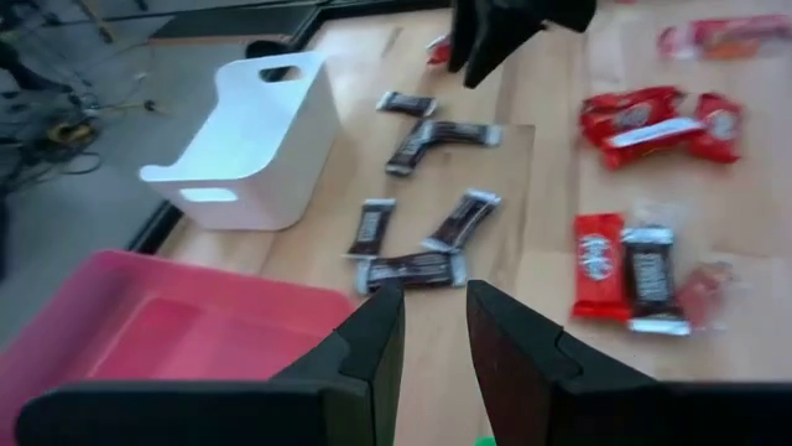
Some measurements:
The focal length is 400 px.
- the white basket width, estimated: 20.9 cm
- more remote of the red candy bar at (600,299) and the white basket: The white basket
